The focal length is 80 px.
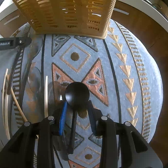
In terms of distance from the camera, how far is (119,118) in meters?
0.126

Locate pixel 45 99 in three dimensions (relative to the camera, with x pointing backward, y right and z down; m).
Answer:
(-0.126, -0.068, 0.028)

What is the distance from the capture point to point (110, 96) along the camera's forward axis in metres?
0.131

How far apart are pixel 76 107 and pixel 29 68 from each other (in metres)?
0.126

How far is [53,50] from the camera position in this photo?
0.143m

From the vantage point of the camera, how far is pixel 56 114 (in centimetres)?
8.0

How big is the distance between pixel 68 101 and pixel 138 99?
0.442 ft

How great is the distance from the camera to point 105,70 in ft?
0.454

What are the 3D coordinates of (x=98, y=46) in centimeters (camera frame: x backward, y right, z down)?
(-14.6, 3.0, -7.5)

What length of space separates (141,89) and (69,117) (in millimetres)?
152

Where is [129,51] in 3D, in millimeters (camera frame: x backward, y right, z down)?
(-147, 104, -72)

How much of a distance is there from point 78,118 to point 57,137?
0.057m

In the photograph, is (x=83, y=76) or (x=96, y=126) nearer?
(x=96, y=126)

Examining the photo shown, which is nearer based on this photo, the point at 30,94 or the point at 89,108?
the point at 89,108

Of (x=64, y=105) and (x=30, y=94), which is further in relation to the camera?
(x=30, y=94)

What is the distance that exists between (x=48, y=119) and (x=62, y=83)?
0.073 meters

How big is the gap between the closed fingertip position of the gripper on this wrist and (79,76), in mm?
51

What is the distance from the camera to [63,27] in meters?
0.130

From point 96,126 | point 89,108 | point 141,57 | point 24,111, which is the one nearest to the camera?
point 96,126

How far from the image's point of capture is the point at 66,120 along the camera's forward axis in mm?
123

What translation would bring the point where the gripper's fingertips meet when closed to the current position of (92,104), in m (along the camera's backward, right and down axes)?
(0.000, 0.024, -0.003)

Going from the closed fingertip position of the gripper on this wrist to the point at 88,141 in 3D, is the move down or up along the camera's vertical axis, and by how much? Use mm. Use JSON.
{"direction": "down", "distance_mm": 68}

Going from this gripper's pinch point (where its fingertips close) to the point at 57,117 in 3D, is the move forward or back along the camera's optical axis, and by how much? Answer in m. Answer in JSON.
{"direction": "back", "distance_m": 0.054}

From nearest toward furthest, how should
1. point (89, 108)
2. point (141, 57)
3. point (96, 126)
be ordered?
point (96, 126)
point (89, 108)
point (141, 57)

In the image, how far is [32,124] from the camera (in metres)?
0.058

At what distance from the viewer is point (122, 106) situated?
0.129 metres

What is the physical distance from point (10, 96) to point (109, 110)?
219 millimetres
